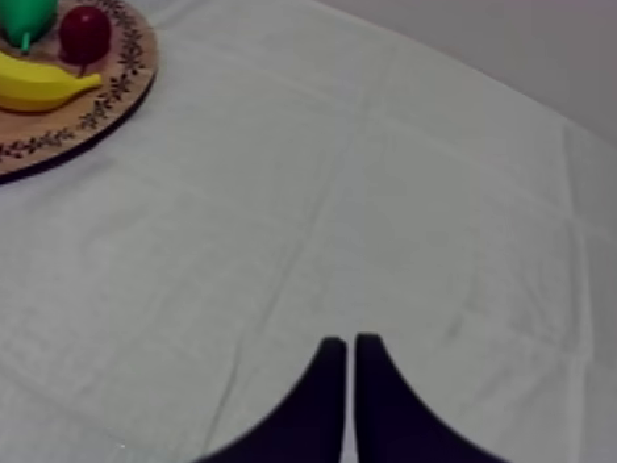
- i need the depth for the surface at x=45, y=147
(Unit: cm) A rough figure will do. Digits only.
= 37
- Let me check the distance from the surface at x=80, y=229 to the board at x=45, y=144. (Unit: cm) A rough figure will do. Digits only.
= 9
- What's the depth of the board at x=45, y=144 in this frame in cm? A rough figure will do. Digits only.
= 37
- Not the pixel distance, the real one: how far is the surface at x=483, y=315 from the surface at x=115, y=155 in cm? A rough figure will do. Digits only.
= 30
